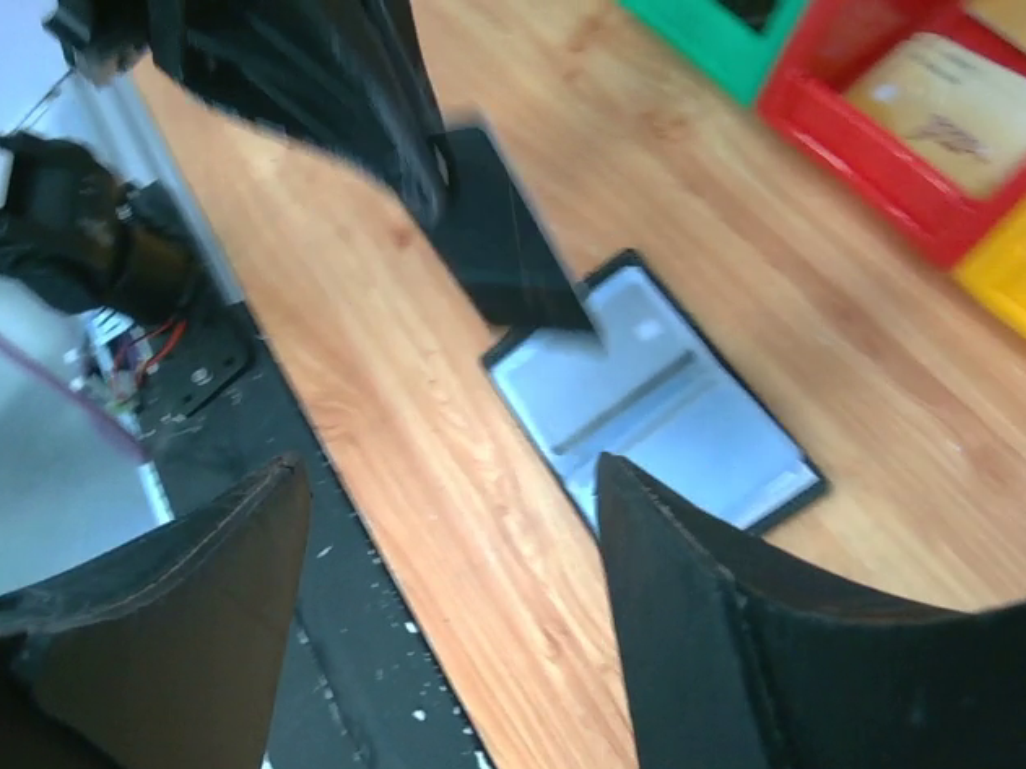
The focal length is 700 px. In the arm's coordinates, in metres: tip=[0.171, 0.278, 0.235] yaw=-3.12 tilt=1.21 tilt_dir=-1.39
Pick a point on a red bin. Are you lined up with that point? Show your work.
Red bin: pixel (847, 33)
Spot straight below the gripper: (625, 545)
Offset right in the picture ≈ 0.128 m
Offset up in the picture ≈ 0.220 m
Picture right, in the arm's axes = (cos(yaw), sin(yaw)) = (cos(-3.12), sin(-3.12)) = (-1.000, -0.022)
Picture up, in the arm's axes = (-sin(yaw), cos(yaw)) = (0.022, -1.000)
Move = offset right × picture right + offset up × picture up = 0.128 × (-1.000, -0.022) + 0.220 × (0.022, -1.000) = (-0.123, -0.223) m
Target = tip + move = (0.171, 0.278) + (-0.123, -0.223) = (0.048, 0.055) m
Distance to move = √((-0.123)² + (-0.223)²) = 0.255 m
Lined up (within 0.02 m)? 0.255 ≥ 0.02, so no
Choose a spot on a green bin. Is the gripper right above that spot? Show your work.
Green bin: pixel (729, 33)
Spot straight below the gripper: (625, 545)
Offset right in the picture ≈ 0.079 m
Offset up in the picture ≈ 0.236 m
Picture right, in the arm's axes = (cos(yaw), sin(yaw)) = (cos(-3.12), sin(-3.12)) = (-1.000, -0.022)
Picture up, in the arm's axes = (-sin(yaw), cos(yaw)) = (0.022, -1.000)
Move = offset right × picture right + offset up × picture up = 0.079 × (-1.000, -0.022) + 0.236 × (0.022, -1.000) = (-0.074, -0.238) m
Target = tip + move = (0.171, 0.278) + (-0.074, -0.238) = (0.097, 0.040) m
Distance to move = √((-0.074)² + (-0.238)²) = 0.249 m
Lined up (within 0.02 m)? 0.249 ≥ 0.02, so no
